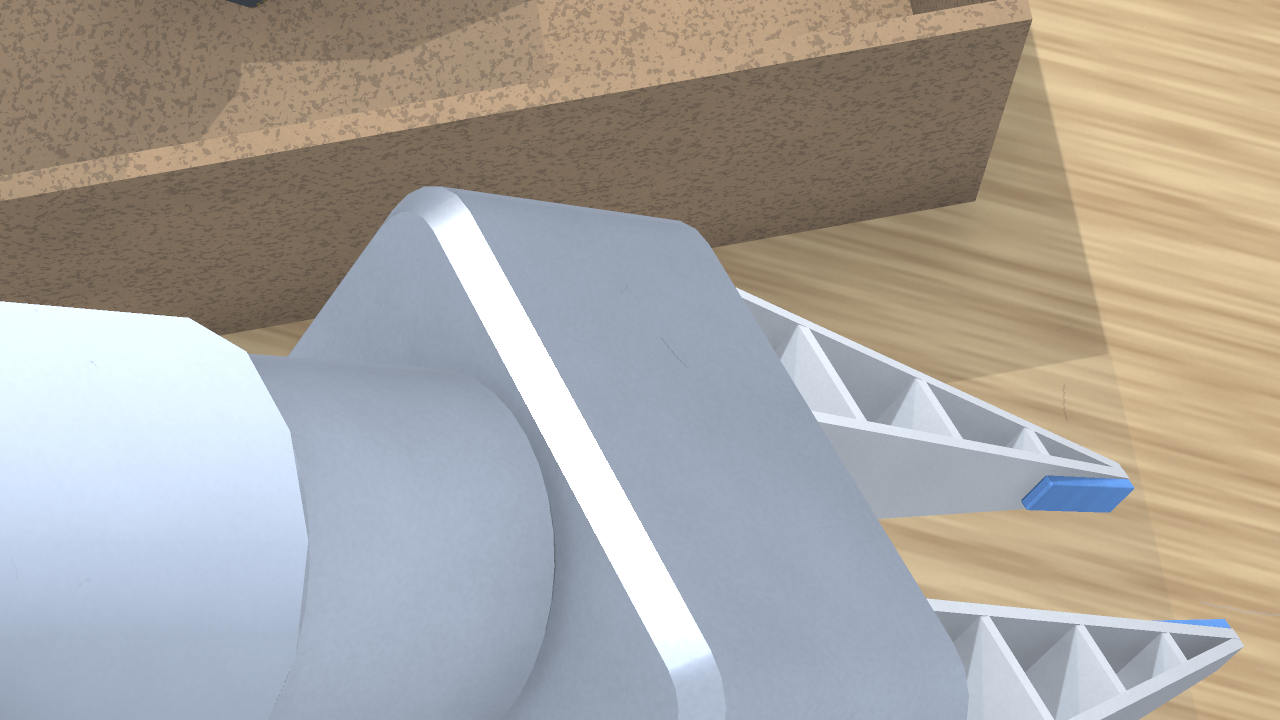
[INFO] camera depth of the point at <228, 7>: 665 mm
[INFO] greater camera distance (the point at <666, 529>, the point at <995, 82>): The point at <995, 82>
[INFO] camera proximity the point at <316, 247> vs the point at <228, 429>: The point at <228, 429>
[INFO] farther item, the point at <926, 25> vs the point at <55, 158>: The point at <55, 158>
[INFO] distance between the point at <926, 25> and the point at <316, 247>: 160 mm
